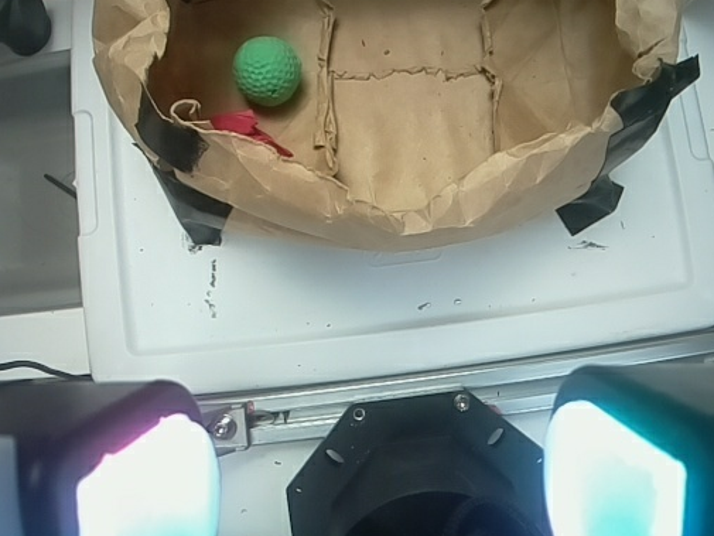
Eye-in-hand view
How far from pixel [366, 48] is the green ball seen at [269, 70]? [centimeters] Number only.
7.1
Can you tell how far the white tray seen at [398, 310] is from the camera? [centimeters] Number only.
28.9
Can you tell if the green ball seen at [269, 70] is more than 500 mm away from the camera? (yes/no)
No.
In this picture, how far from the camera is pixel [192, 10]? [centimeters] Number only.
29.5
